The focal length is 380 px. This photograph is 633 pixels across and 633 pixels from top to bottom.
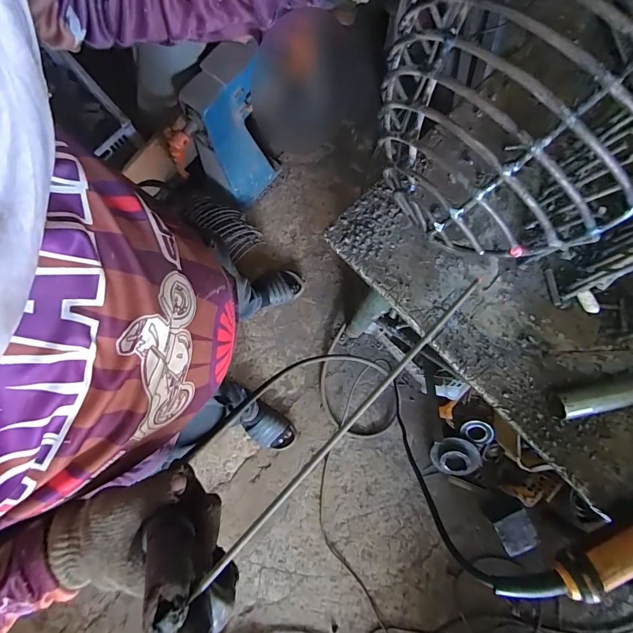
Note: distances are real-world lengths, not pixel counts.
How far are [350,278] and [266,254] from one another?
287mm

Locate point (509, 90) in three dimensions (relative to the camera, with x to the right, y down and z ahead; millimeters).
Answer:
(191, -224, 381)

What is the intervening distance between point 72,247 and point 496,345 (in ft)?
1.108

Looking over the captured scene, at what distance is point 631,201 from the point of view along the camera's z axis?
224mm

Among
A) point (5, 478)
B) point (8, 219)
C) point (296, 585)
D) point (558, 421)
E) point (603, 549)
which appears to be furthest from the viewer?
point (296, 585)

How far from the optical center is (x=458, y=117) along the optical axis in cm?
38.3

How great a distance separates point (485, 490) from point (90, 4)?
52.17 inches

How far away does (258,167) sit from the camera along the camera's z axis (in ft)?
4.068

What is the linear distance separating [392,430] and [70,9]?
1.175 metres

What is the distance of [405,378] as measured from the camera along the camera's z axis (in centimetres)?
121.9

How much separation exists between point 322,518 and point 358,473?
17.5cm

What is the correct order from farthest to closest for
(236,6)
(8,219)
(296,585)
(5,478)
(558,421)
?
1. (296,585)
2. (558,421)
3. (236,6)
4. (5,478)
5. (8,219)

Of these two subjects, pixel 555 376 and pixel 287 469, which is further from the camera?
pixel 287 469

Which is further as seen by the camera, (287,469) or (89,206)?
(287,469)

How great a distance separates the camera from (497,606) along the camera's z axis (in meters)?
1.109

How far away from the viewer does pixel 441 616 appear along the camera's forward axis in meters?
1.116

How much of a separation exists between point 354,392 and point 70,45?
3.553ft

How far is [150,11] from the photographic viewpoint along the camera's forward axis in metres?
0.253

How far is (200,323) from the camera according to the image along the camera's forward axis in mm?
301

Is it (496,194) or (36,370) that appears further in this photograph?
(496,194)

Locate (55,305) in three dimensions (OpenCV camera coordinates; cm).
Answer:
(-15.0, -0.6, 22.0)

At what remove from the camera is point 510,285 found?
360 mm

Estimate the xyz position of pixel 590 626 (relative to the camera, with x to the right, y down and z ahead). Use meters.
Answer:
(0.797, 0.903, 1.117)
